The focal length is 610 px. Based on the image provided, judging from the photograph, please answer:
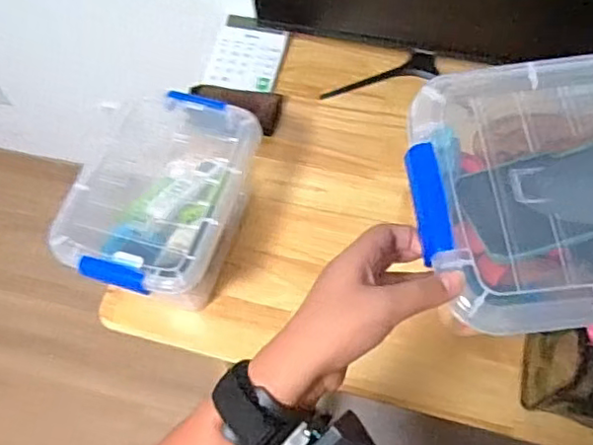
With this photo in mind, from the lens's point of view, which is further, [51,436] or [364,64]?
[51,436]

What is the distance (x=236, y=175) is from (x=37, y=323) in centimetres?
128.3

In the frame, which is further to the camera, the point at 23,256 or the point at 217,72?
the point at 23,256

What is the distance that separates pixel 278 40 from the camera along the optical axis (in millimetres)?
1084

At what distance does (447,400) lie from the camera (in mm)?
785

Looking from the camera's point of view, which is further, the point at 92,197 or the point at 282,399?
the point at 92,197

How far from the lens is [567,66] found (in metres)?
0.46

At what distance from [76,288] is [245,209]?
1.06 m

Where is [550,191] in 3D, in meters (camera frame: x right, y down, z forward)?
(0.182, -0.022, 0.435)

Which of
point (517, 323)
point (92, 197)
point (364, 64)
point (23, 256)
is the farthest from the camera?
point (23, 256)

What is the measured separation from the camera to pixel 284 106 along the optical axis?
1029 mm

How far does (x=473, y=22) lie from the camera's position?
949 mm

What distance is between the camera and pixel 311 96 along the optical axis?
40.84 inches

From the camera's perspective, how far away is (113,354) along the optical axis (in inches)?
71.47

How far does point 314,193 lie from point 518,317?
550mm

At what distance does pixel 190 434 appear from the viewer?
360mm

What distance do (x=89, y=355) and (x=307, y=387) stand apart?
1623 millimetres

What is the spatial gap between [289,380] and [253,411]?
0.03m

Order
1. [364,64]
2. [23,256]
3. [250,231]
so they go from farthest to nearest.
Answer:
[23,256], [364,64], [250,231]

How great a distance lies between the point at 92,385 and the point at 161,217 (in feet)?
3.89

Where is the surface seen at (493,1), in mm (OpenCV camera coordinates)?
(297, -332, 910)

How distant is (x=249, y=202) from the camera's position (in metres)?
0.94

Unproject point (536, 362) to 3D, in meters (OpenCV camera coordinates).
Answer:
(0.294, 0.172, 0.742)
